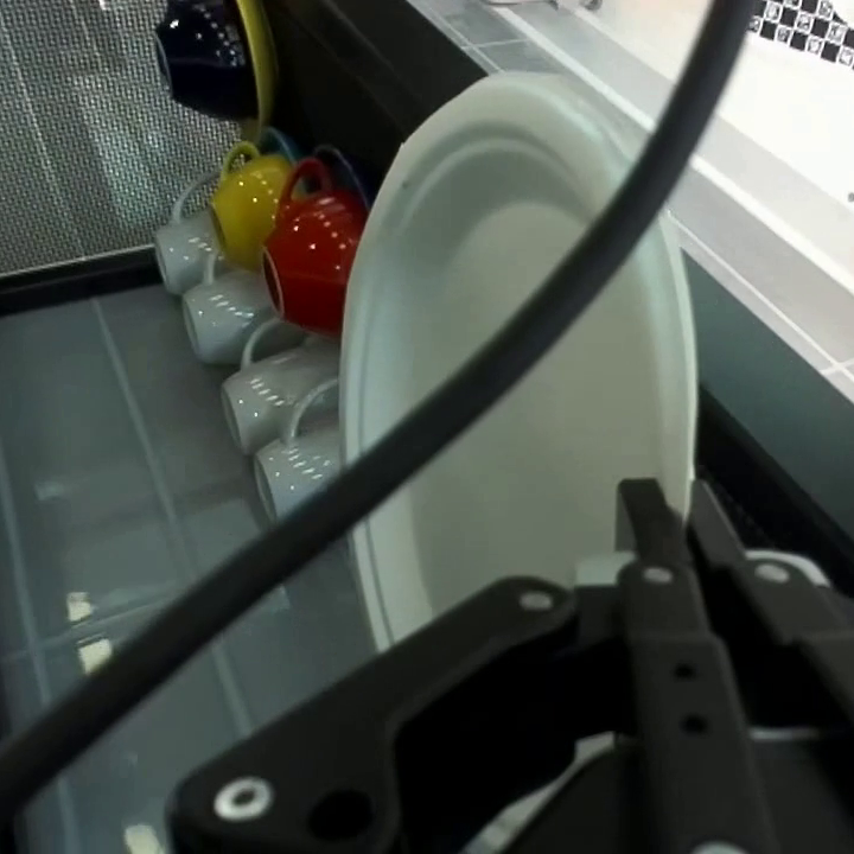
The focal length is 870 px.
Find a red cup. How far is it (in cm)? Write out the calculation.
Pixel: (314, 260)
Opposite edges: (294, 322), (335, 149)
Size in pixels = sqrt((335 - 294)**2 + (322 - 149)**2) = 178 px
Real size ~ 10.7 cm
Distance from the camera = focal length * real size / size in pixels = 870 * 10.7 / 178 = 52.3 cm
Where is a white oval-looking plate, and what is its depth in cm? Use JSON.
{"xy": [567, 440], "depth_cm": 21.2}
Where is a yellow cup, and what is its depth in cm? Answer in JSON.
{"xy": [247, 209], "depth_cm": 61.0}
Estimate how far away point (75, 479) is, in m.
0.658
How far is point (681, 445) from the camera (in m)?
0.159
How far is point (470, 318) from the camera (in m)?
0.241
